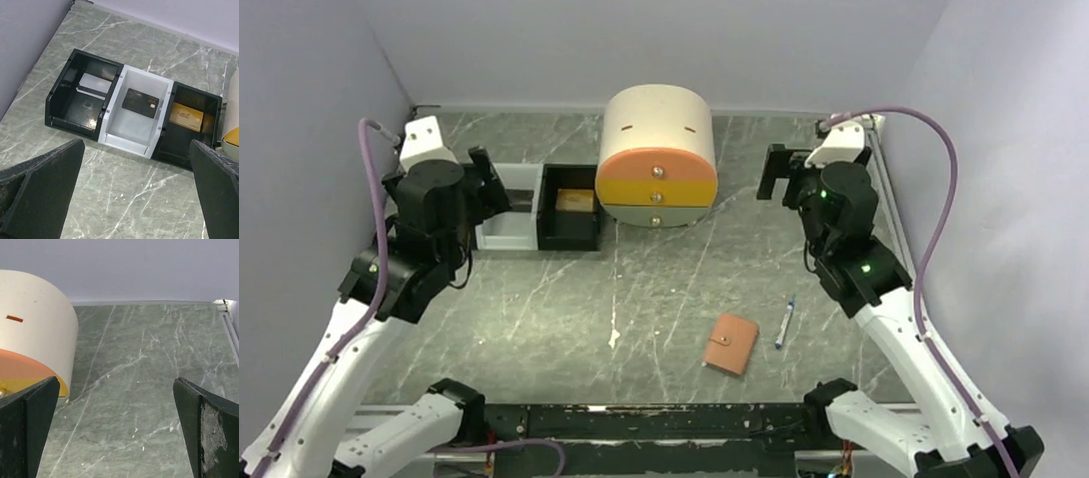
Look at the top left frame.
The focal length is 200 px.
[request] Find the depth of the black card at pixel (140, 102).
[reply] ~50.6 centimeters.
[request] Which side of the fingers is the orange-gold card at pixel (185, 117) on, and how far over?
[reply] 10.5 centimeters to the right.
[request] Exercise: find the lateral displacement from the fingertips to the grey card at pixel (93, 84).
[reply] 13.7 centimeters to the left.
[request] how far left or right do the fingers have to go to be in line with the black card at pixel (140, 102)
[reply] 1.3 centimeters to the left.
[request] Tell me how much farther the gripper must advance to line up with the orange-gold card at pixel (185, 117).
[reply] ~25.2 centimeters.
